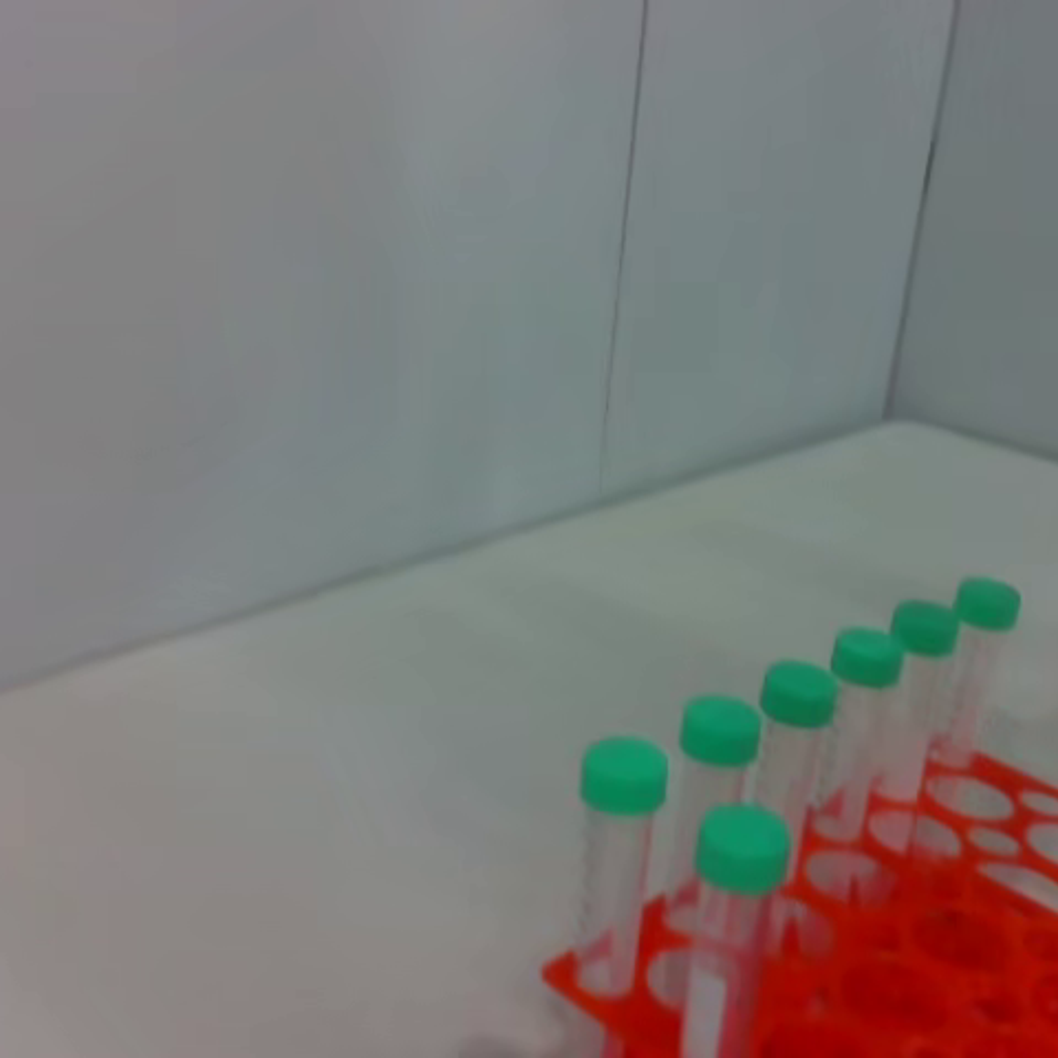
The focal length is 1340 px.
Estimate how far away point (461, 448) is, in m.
0.730
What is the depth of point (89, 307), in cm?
53.7
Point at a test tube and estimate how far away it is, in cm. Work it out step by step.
Position in the image: (627, 770)
Edges: (600, 994), (628, 740)
Size in pixels = √((628 - 600)² + (994 - 740)²) = 256 px
Actual size ≈ 6.8 cm
Distance = focal length × actual size / size in pixels = 1340 × 6.8 / 256 = 35.6 cm
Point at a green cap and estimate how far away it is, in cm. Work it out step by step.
Position in the image: (743, 838)
Edges: (697, 849), (790, 849)
Size in pixels = 790 - 697 = 93 px
Actual size ≈ 2.1 cm
Distance = focal length × actual size / size in pixels = 1340 × 2.1 / 93 = 30.3 cm
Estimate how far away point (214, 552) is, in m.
0.622
